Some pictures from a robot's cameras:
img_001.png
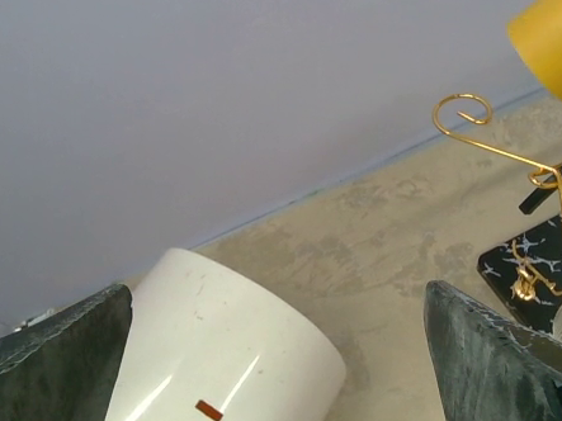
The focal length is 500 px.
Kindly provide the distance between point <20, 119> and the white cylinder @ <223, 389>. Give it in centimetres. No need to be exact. about 36 centimetres
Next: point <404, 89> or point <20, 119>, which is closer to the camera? point <20, 119>
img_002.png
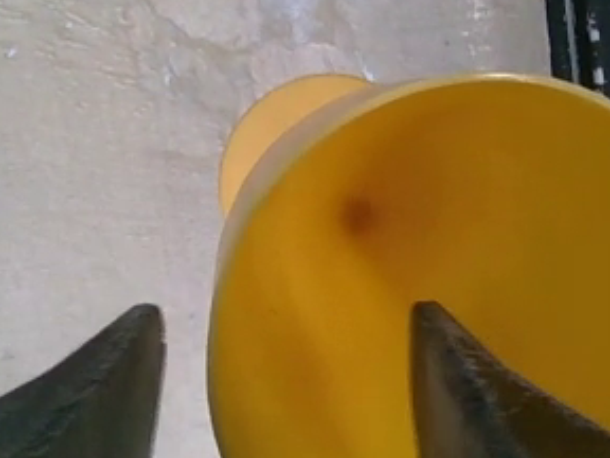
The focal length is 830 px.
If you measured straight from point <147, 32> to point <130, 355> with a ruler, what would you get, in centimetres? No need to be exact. about 17 centimetres
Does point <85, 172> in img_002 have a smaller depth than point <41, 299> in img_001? yes
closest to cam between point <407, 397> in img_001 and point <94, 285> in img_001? point <407, 397> in img_001
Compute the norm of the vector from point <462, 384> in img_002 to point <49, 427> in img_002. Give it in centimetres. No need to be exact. about 5 centimetres
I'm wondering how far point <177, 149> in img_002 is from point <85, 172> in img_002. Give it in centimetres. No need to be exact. about 3 centimetres
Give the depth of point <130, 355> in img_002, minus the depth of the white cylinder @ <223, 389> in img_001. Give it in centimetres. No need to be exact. -27 centimetres
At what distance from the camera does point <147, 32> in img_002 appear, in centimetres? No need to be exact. about 26 centimetres
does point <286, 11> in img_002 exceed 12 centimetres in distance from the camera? yes
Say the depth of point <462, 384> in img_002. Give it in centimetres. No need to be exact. about 10 centimetres
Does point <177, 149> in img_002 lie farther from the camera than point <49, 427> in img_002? yes
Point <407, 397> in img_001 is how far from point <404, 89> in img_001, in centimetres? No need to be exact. about 42 centimetres
